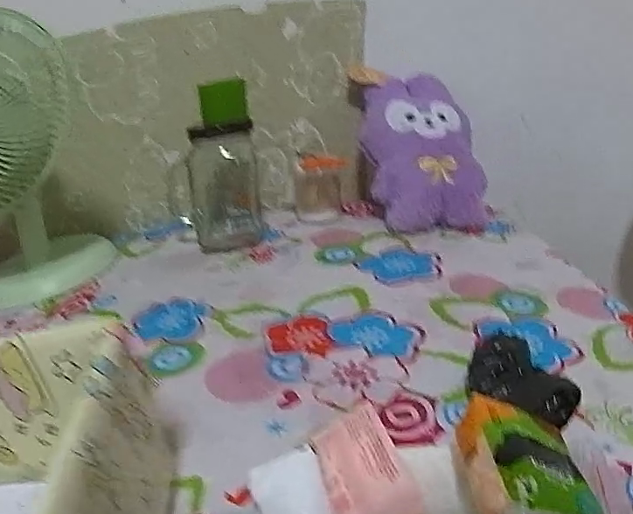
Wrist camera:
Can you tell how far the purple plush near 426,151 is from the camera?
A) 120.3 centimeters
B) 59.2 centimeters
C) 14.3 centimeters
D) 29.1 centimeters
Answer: B)
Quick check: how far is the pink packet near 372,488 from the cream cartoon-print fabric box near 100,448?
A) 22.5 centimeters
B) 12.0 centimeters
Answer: B)
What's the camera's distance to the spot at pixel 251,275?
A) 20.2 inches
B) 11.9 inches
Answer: A)
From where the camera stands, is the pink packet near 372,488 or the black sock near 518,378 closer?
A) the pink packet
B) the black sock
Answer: A)
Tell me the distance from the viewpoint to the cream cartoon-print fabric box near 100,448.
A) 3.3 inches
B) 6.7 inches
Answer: B)
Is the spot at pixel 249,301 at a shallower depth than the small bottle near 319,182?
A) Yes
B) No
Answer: A)
